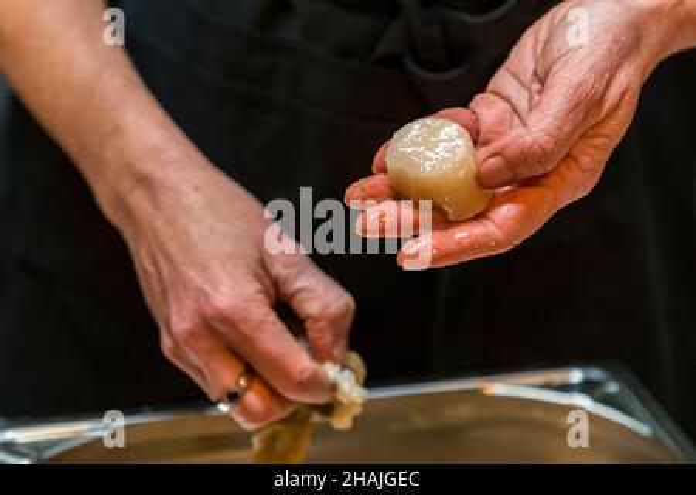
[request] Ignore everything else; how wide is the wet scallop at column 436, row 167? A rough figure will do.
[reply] 4 cm
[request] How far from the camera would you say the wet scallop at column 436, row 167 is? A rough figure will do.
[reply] 72 cm
